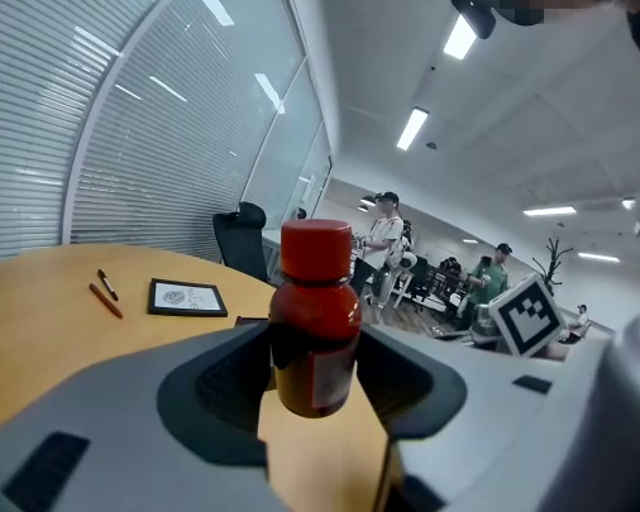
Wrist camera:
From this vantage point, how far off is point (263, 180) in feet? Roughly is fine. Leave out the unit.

5

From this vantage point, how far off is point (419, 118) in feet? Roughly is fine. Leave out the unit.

7

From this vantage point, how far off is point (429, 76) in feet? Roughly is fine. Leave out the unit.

6

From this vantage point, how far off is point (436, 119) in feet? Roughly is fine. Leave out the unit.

8

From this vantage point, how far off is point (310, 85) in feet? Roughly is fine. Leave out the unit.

5

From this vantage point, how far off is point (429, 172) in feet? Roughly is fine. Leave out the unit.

12

